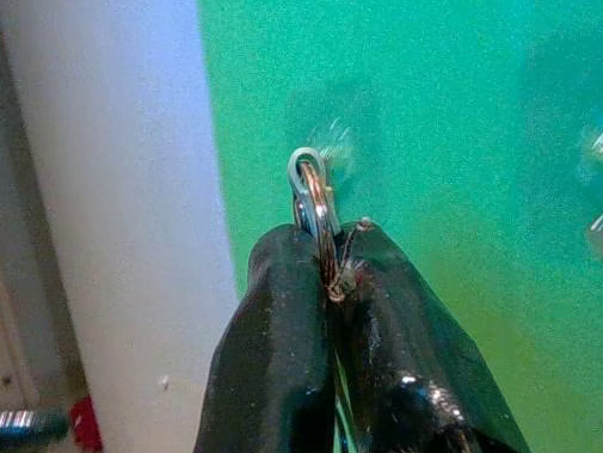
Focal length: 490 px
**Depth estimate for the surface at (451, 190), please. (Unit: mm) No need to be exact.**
Roughly 139 millimetres.

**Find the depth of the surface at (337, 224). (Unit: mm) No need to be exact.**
I'd say 95 millimetres.

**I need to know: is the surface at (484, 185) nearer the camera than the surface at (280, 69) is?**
Yep

